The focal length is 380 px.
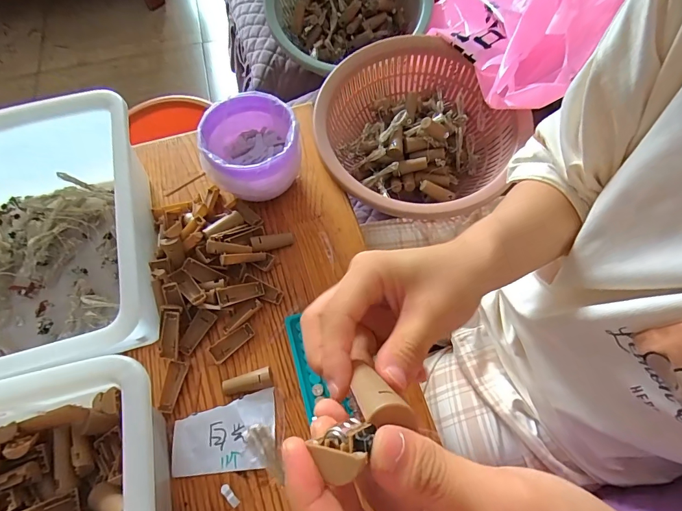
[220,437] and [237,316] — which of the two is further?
[237,316]

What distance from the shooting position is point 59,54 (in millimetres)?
1341

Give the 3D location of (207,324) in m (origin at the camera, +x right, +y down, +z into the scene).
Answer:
(-0.147, 0.076, 0.416)

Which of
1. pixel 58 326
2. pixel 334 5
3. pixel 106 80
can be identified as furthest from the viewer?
pixel 106 80

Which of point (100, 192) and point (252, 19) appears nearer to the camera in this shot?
point (100, 192)

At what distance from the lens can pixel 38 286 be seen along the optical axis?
0.417m

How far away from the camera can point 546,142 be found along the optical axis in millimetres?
324

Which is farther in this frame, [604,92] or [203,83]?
[203,83]

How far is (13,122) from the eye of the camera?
40.0 centimetres

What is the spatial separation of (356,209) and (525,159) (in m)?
0.293

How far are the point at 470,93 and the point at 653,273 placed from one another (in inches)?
16.22

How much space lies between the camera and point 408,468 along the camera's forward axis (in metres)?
0.121

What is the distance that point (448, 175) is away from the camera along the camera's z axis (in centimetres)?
55.1

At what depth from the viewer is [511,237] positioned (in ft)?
0.826

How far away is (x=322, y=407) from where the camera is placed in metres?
0.158

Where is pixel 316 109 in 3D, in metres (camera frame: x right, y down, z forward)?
(-0.034, -0.198, 0.512)

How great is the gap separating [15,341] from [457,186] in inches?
22.71

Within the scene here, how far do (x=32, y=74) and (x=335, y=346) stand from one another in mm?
1709

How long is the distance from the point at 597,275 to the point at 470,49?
1.207 ft

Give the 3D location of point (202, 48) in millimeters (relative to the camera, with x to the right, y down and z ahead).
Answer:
(-498, -743, 1351)

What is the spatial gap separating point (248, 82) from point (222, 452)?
0.676 meters

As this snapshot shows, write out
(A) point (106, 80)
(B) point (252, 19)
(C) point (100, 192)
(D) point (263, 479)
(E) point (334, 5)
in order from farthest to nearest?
(A) point (106, 80), (B) point (252, 19), (E) point (334, 5), (C) point (100, 192), (D) point (263, 479)

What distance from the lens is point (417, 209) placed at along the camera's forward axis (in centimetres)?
46.3
